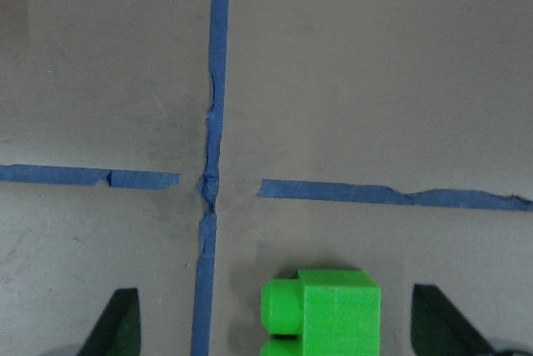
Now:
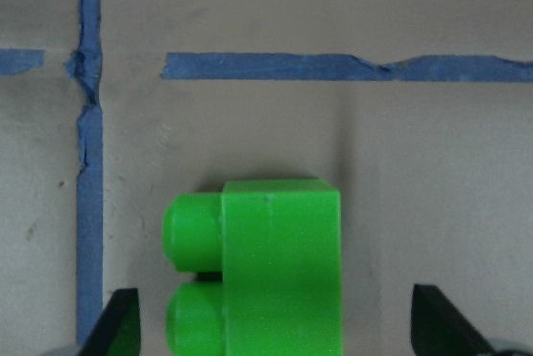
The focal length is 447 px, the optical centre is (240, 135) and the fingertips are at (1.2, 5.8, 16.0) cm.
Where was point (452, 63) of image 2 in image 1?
[455, 195]
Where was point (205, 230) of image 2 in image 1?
[292, 308]
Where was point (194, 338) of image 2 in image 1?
out of view
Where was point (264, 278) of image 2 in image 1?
[330, 342]
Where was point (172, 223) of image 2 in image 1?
[269, 302]
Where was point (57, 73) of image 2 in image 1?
[188, 190]
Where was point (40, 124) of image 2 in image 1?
[174, 224]
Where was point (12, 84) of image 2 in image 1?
[157, 196]
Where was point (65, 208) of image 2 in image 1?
[187, 283]
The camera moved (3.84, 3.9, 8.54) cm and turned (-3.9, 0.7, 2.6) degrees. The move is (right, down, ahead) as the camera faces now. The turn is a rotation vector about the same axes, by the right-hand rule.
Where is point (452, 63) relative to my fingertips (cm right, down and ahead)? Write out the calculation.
Match in image 1: (455, 195)
Lens distortion: small
Corrected for the turn = (455, 195) rotated by (3.9, -0.7, -2.6) degrees = (449, 154)
Parallax in y = 154 - 63 = 91 px
Pixels from centre = 154 - 135 = 19 px
Depth = (focal length × move down - pixels from centre × move ahead) / parallax = (447 × 3.9 - 19 × 8.54) / 91 = (1743.3 - 162.26) / 91 = 1581.04 / 91 = 17.4 cm
Right of the camera = (x - centre x) × depth / focal length = (452 - 240) × 17.4 / 447 = 8.3 cm
Down from the camera = (y - centre y) × depth / focal length = (63 - 135) × 17.4 / 447 = -2.8 cm
From the fingertips = (right, down, depth) - fingertips = (8.3, -2.8, 17.4) - (1.2, 5.8, 16.0) = (7.1, -8.6, 1.4) cm
If I closed now, would that point be between the fingertips? no
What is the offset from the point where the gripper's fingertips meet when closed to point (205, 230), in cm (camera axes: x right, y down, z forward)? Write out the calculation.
Match in image 1: (292, 308)
Lens distortion: small
Corrected for the turn = (292, 308) rotated by (3.9, -0.7, -2.6) degrees = (292, 271)
Parallax in x = 292 - 205 = 87 px
Pixels from centre = 292 - 240 = 52 px
Depth = (focal length × move right - pixels from centre × move ahead) / parallax = (447 × 3.84 - 52 × 8.54) / 87 = (1716.48 - 444.08) / 87 = 1272.4 / 87 = 14.6 cm
Right of the camera = (x - centre x) × depth / focal length = (205 - 240) × 14.6 / 447 = -1.1 cm
Down from the camera = (y - centre y) × depth / focal length = (230 - 135) × 14.6 / 447 = 3.1 cm
From the fingertips = (right, down, depth) - fingertips = (-1.1, 3.1, 14.6) - (1.2, 5.8, 16.0) = (-2.3, -2.7, -1.4) cm
If I closed now, would that point be between the fingertips? no
